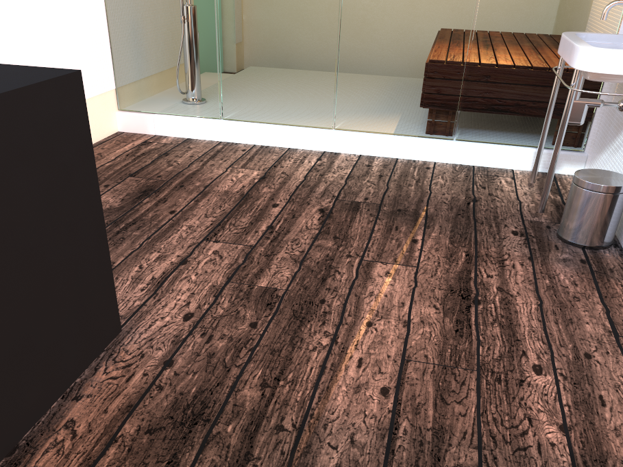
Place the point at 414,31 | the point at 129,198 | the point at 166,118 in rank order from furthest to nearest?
the point at 166,118 > the point at 414,31 > the point at 129,198

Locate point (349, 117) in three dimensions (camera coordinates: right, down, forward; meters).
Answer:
(0.22, -0.66, 3.48)

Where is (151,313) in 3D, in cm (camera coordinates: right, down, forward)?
(-51, 25, 193)

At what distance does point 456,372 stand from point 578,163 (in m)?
2.04

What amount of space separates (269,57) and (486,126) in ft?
4.13

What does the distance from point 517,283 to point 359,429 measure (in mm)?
978

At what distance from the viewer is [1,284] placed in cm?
127

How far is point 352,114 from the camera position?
3.47 m

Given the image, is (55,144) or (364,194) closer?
(55,144)

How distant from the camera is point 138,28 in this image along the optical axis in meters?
3.53

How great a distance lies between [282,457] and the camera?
4.60 feet

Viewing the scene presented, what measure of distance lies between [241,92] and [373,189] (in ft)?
3.55

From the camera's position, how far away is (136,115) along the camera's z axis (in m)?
3.75

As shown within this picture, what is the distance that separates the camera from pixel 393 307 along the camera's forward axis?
201 centimetres

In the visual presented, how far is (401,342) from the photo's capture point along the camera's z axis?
1.82 m

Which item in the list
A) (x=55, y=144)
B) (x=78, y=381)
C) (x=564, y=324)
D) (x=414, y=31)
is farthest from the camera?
(x=414, y=31)

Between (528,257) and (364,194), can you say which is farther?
(364,194)

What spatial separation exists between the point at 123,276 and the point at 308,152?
66.2 inches

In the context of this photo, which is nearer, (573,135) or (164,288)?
(164,288)

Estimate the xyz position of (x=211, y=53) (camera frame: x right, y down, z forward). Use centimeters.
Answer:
(-57, -103, 350)

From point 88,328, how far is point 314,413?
654 mm

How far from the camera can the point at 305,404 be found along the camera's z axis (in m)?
1.57

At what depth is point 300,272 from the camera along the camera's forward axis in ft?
7.23
